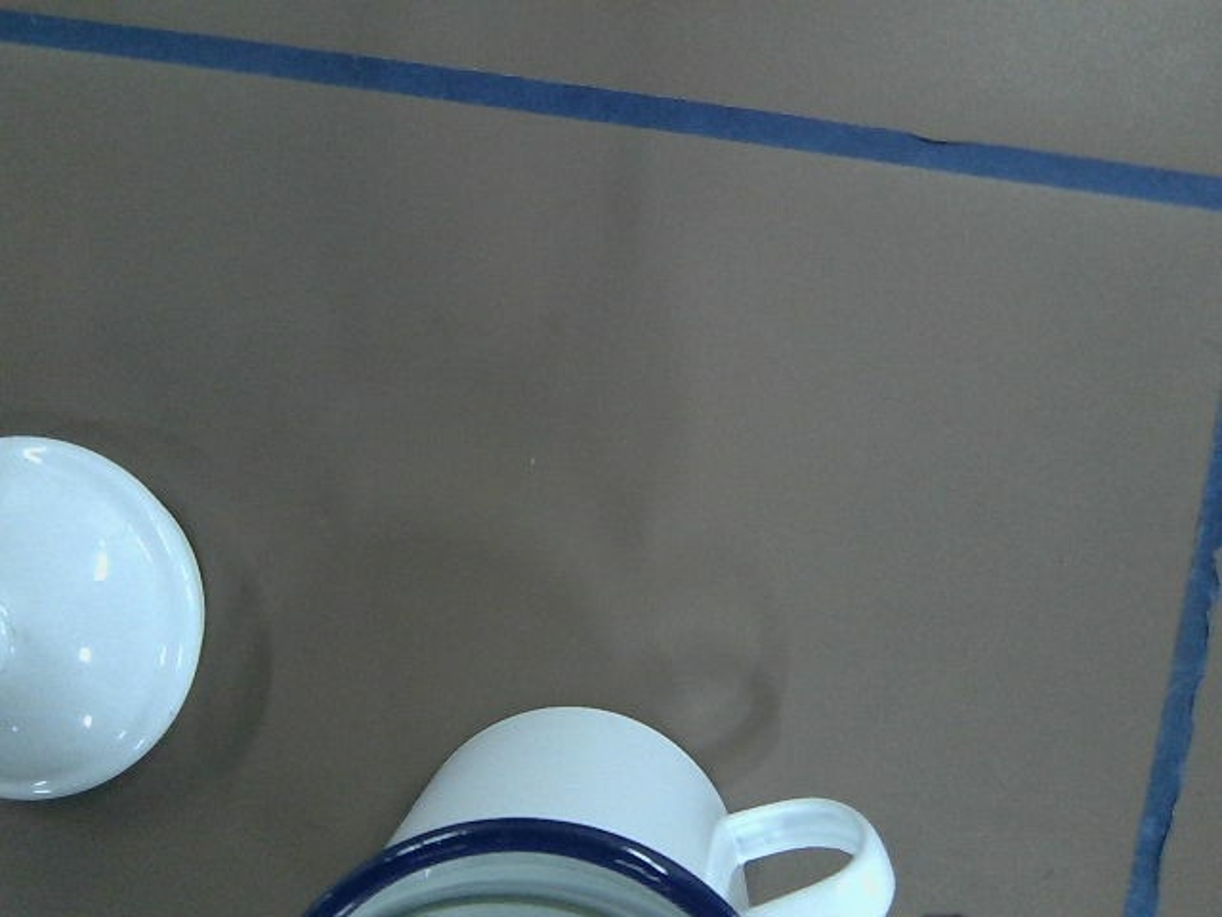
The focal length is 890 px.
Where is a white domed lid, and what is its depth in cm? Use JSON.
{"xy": [100, 574], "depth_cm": 25.6}
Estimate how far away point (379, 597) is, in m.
0.264
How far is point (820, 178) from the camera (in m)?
0.253
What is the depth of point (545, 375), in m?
0.259
